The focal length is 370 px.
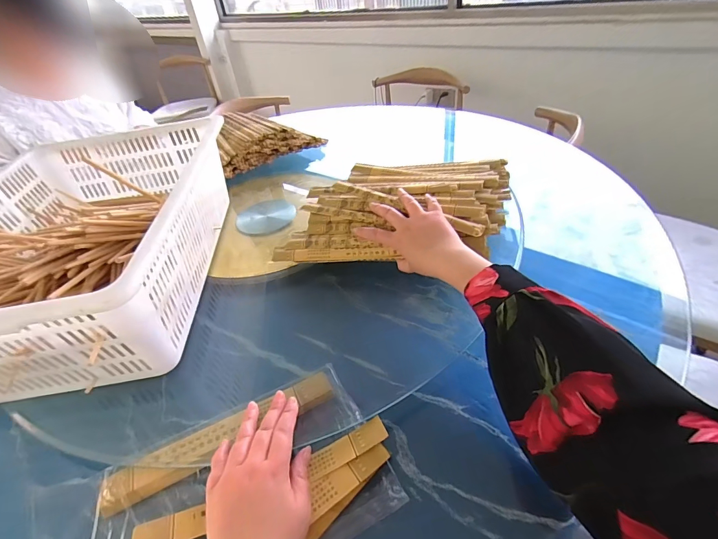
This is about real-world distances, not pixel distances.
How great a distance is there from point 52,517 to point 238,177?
0.67 meters

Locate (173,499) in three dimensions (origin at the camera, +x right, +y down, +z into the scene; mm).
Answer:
(-196, 243, 394)

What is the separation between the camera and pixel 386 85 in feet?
4.87

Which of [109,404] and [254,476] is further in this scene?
[109,404]

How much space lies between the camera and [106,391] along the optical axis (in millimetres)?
499

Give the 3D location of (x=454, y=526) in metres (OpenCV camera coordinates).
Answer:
(0.089, 0.239, 0.348)

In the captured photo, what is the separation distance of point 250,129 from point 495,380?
755mm

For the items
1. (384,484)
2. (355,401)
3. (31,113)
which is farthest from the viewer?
(31,113)

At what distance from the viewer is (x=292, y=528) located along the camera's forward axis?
332 mm

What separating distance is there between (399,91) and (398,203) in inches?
47.58

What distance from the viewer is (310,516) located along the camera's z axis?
1.142 ft

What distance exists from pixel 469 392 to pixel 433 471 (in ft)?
0.32

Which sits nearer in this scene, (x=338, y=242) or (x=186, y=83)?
(x=338, y=242)

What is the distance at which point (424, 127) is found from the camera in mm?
1691

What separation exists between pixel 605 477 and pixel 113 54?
2384 millimetres

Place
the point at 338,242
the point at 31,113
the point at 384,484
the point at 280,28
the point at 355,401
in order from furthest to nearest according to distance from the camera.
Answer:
the point at 280,28 > the point at 31,113 > the point at 338,242 > the point at 355,401 > the point at 384,484

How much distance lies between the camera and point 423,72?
1406mm

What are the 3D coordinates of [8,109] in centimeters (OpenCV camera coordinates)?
(-79.7, -36.4, 84.7)

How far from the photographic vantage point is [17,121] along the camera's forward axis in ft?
2.82

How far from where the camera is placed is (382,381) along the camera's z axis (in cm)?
46.4

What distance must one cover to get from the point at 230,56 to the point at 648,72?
6.239ft

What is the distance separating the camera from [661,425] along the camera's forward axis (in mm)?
256

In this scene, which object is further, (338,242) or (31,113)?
(31,113)
